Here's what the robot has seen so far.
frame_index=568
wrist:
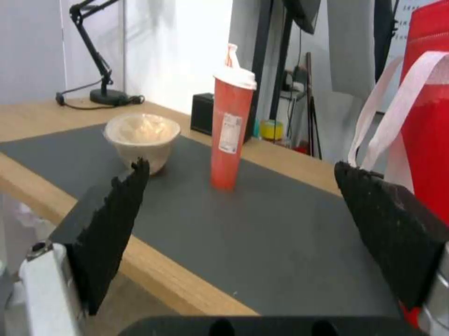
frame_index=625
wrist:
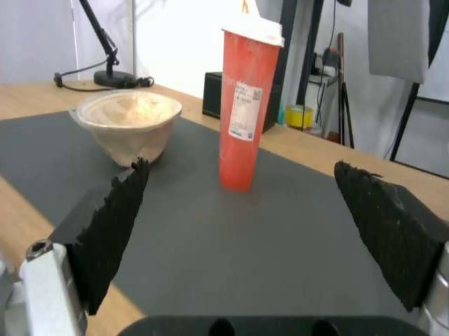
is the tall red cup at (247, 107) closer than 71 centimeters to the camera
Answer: yes
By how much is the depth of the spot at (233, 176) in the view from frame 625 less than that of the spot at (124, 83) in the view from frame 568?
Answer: 77.7 centimeters
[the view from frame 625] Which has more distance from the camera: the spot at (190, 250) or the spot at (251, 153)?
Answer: the spot at (251, 153)
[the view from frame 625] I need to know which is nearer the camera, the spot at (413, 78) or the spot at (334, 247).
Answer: the spot at (334, 247)
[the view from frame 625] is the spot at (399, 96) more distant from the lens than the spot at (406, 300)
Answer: yes
